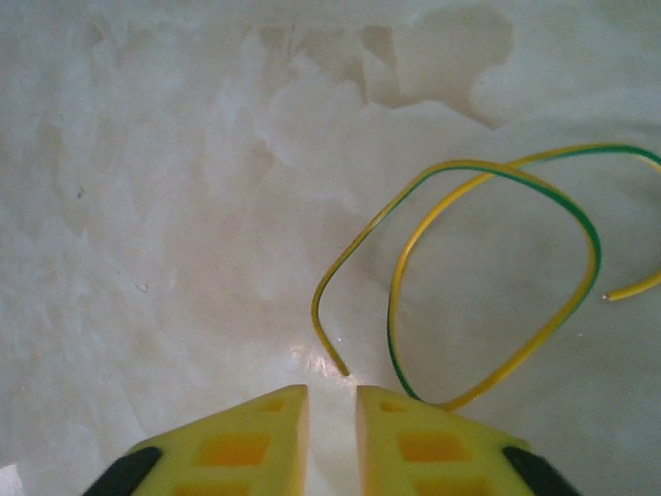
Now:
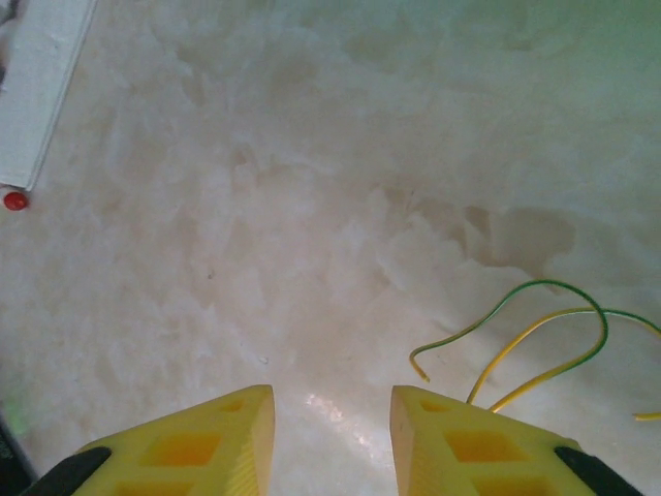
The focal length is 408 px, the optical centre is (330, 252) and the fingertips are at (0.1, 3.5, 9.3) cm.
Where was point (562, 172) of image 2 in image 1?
out of view
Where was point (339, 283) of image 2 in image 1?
[215, 173]
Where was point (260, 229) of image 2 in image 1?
[126, 123]
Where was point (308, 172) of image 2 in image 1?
[170, 32]
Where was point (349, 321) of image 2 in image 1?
[231, 220]
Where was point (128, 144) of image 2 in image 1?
out of view
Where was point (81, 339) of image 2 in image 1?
out of view
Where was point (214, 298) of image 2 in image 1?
[86, 221]
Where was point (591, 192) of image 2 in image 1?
out of view
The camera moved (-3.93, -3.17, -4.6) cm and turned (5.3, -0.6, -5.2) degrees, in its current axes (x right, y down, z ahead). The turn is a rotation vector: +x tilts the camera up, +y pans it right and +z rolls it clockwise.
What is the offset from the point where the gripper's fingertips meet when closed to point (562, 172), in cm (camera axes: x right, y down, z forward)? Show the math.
Same point in image 1: out of view, so can't triangulate
Depth by eye ≈ 14.7 cm
Right of the camera = (x − centre x) × depth / focal length = (562 − 330) × 14.7 / 408 = 8.4 cm
Down from the camera = (y − centre y) × depth / focal length = (172 − 252) × 14.7 / 408 = -2.9 cm
From the fingertips = (right, down, depth) − fingertips = (8.4, -2.9, 14.7) − (0.1, 3.5, 9.3) = (8.3, -6.4, 5.4) cm
Would the fingertips close on that exact spot? no
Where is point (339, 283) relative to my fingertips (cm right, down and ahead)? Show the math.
Same point in image 1: (215, 173)
Lens distortion: small
With the camera's turn undone = (215, 173) rotated by (-5.3, 0.6, 5.2) degrees = (227, 202)
Parallax in x = 227 − 339 = -112 px
Pixels from centre = 227 − 330 = -103 px
Depth = (focal length × move right − pixels from centre × move ahead) / parallax = (408 × (-3.93) − (-103) × (-4.6)) / (-112) = (-1603.44 − 473.8) / (-112) = -2077.24 / (-112) = 18.5 cm
Right of the camera = (x − centre x) × depth / focal length = (339 − 330) × 18.5 / 408 = 0.4 cm
Down from the camera = (y − centre y) × depth / focal length = (283 − 252) × 18.5 / 408 = 1.4 cm
From the fingertips = (right, down, depth) − fingertips = (0.4, 1.4, 18.5) − (0.1, 3.5, 9.3) = (0.3, -2.1, 9.2) cm
Would the fingertips close on that exact spot? no
